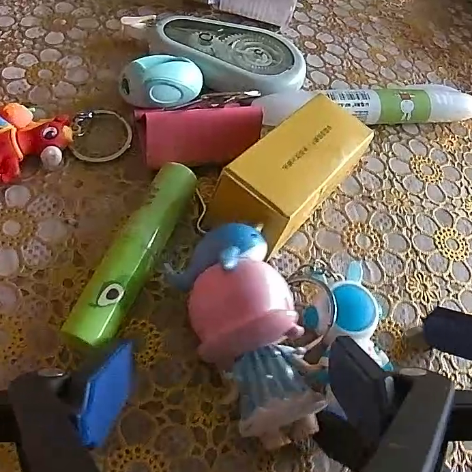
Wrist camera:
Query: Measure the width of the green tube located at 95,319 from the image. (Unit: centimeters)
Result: 1.7
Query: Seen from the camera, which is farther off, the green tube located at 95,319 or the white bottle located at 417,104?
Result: white bottle
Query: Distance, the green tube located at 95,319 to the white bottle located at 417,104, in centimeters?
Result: 19.6
